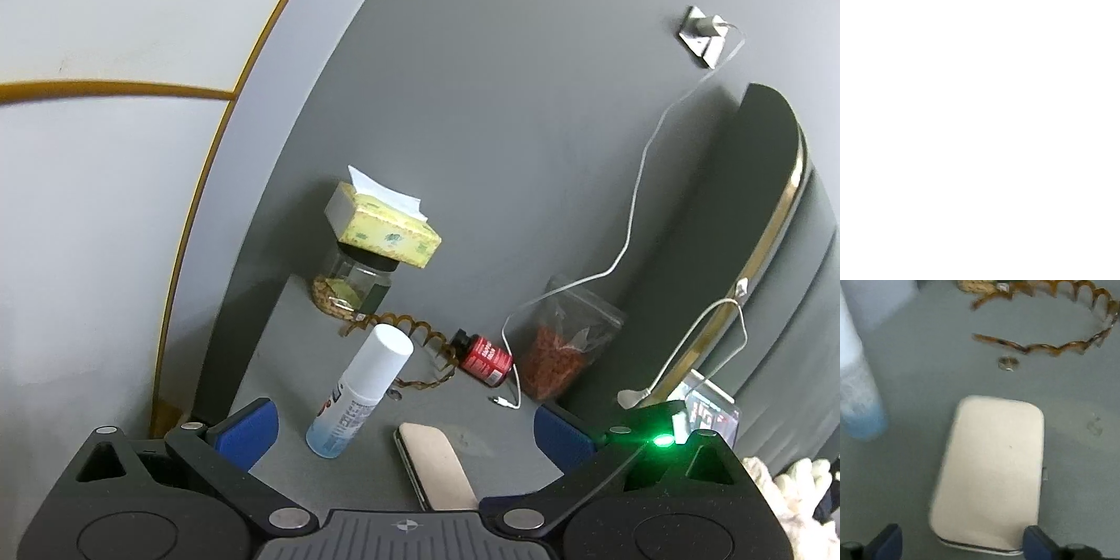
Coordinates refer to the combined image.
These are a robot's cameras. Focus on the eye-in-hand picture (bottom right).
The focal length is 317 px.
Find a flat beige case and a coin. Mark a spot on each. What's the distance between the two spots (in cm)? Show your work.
Flat beige case: pixel (991, 472), depth ≈ 21.3 cm
Coin: pixel (1008, 363), depth ≈ 28.7 cm
Gap in the image plane ≈ 10.0 cm
Depth gap = 28.7 − 21.3 = 7.4 cm
Total distance = √(gap in the image plane² + depth gap²) = √(10.0² + 7.4²) = 12.4 cm
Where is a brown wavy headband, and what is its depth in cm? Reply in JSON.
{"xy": [1053, 314], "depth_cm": 32.7}
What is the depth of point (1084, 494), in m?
0.207
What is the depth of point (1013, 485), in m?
0.206
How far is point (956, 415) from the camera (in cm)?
25.6
